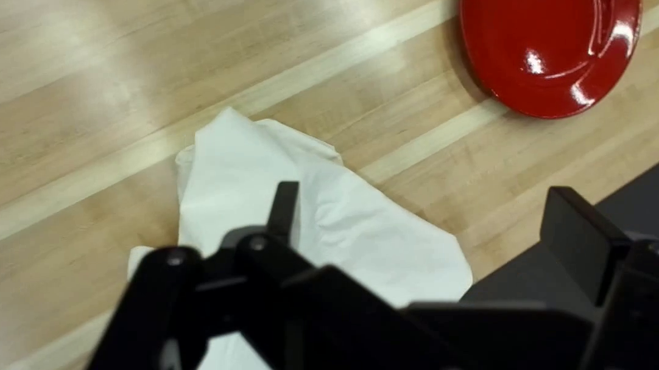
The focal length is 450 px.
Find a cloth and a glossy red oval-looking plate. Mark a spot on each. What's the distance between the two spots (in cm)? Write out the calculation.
Cloth: at (371, 237), depth ≈ 45.1 cm
Glossy red oval-looking plate: at (546, 22), depth ≈ 53.5 cm
Offset in the image plane ≈ 32.3 cm
Depth offset = 53.5 − 45.1 = 8.4 cm
Total distance = √(offset in the image plane² + depth offset²) = √(32.3² + 8.4²) = 33.4 cm
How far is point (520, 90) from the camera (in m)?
0.521
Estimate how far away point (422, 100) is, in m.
0.511
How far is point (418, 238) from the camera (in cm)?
45.2
